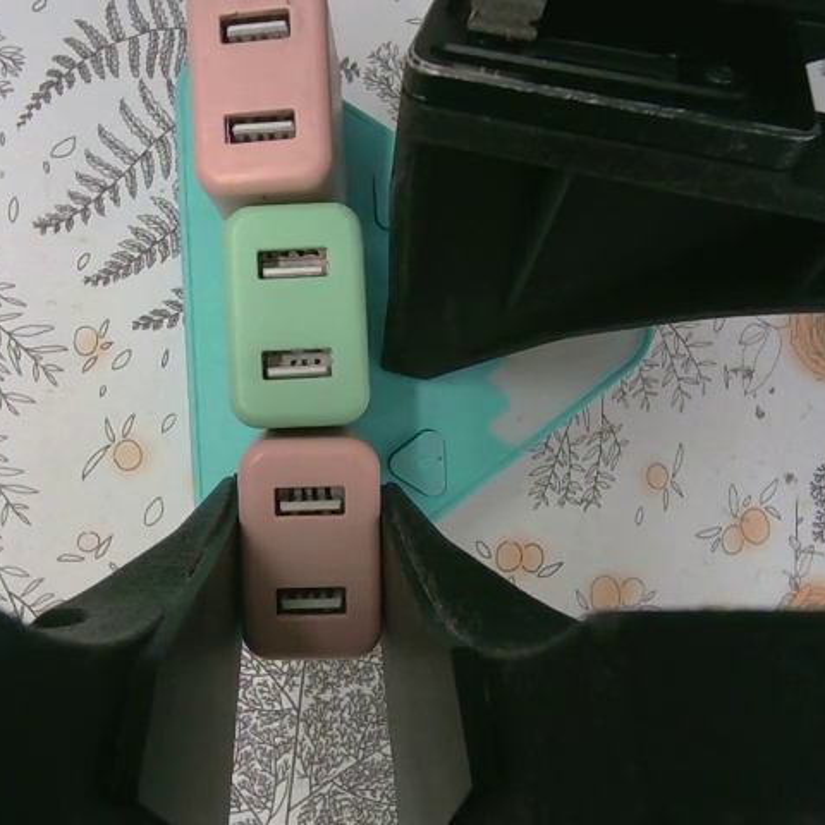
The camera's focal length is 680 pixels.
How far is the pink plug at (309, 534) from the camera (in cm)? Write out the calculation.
True size: about 4.0 cm
Edge pixels: (309, 435), (309, 657)
Apparent size = 657 - 435 = 222 px
Depth = focal length * true size / apparent size = 680 * 4.0 / 222 = 12.3 cm
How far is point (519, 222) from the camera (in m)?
0.112
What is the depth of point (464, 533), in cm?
21.1
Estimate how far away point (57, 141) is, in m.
0.188
